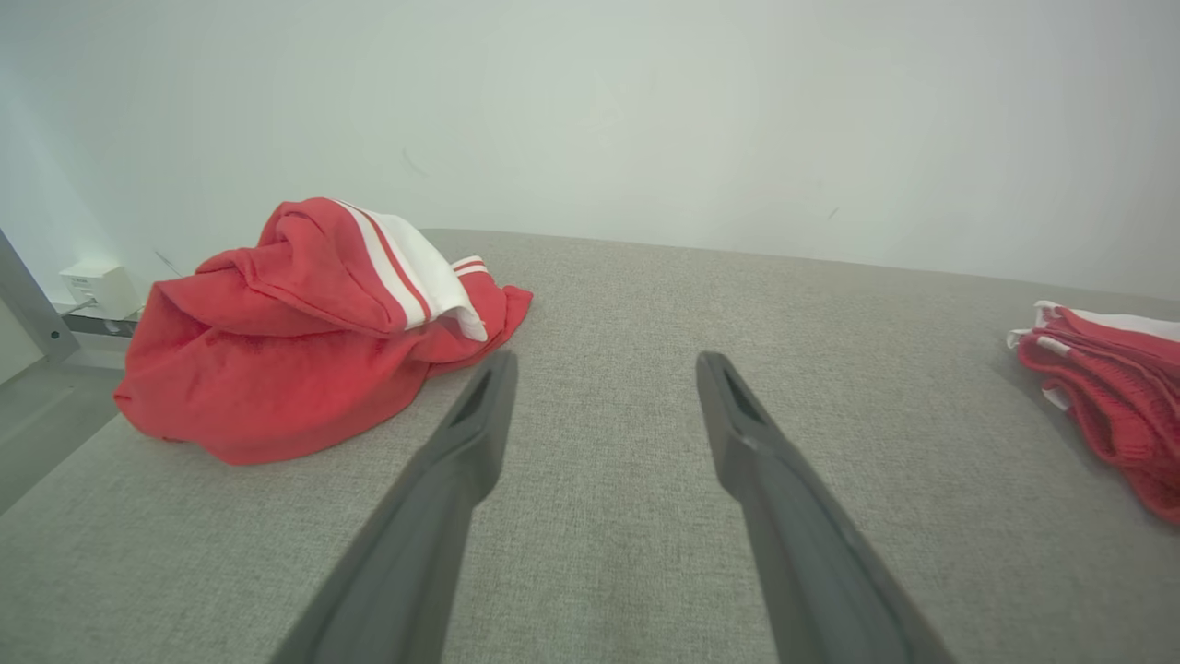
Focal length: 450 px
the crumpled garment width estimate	10 centimetres
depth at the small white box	73 centimetres
